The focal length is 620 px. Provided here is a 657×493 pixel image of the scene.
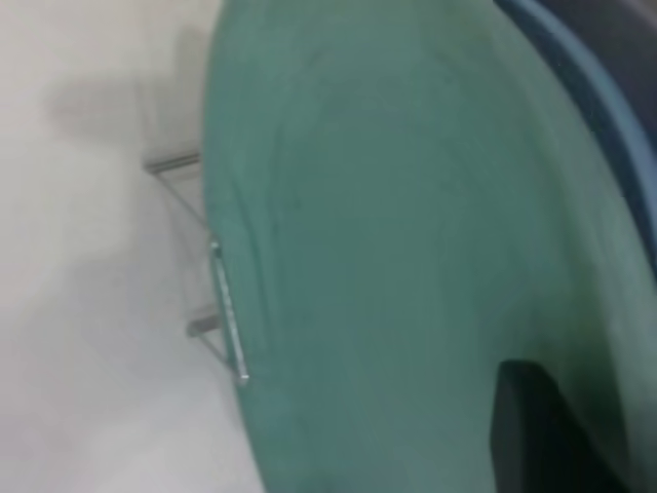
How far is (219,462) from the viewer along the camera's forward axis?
355 mm

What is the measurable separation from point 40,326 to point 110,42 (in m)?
0.14

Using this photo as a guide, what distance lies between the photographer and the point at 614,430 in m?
0.11

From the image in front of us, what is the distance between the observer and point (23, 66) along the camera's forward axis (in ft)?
0.91

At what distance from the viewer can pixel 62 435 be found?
31.7cm

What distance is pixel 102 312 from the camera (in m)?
0.31

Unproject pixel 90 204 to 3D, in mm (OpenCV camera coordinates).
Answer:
(-111, -22, 301)

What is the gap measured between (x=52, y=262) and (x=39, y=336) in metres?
0.04

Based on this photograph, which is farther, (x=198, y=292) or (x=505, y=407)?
(x=198, y=292)

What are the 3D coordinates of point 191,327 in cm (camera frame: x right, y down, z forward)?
(-7.0, 4.0, 33.3)

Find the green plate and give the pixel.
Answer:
(410, 257)

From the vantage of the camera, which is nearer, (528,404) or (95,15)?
(528,404)

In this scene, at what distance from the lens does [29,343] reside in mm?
303

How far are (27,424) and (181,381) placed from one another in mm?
76

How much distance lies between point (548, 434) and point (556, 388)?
0.055 feet

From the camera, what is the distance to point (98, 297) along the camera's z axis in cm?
31.1

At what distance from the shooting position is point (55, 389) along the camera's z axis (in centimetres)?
31.2

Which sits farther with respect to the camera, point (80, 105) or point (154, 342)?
point (154, 342)
